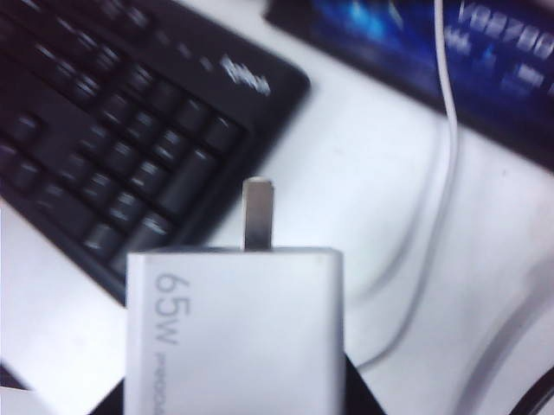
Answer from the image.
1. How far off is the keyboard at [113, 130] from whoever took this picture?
0.212 metres
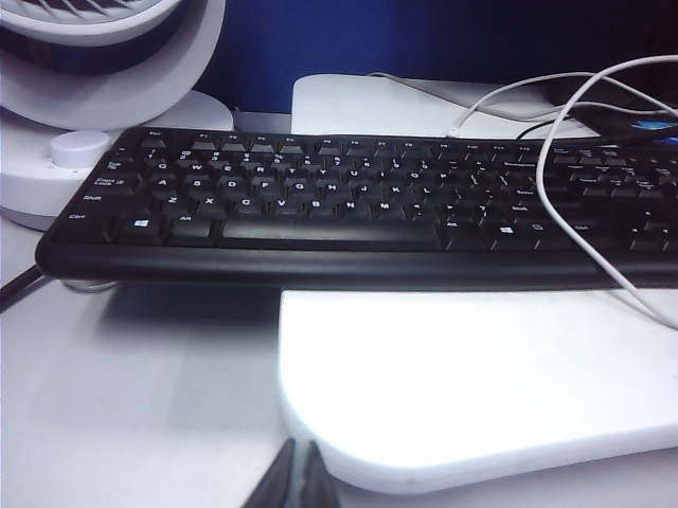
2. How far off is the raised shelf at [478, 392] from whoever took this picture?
0.183 metres
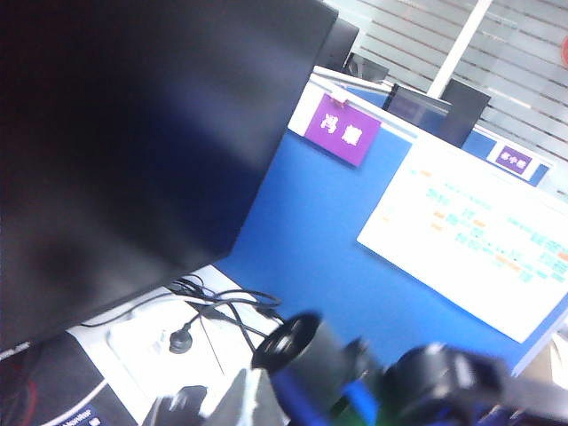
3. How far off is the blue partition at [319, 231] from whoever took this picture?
0.626 metres
